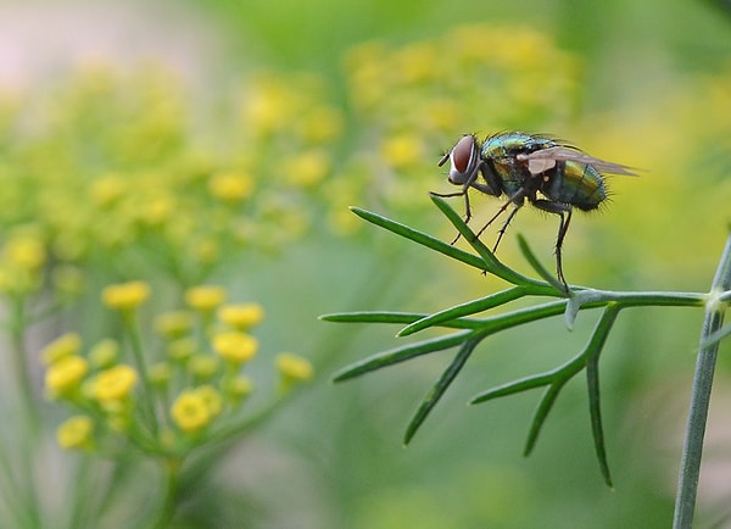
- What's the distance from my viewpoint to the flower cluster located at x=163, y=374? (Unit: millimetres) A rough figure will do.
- 94 millimetres
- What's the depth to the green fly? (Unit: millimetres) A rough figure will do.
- 82 millimetres
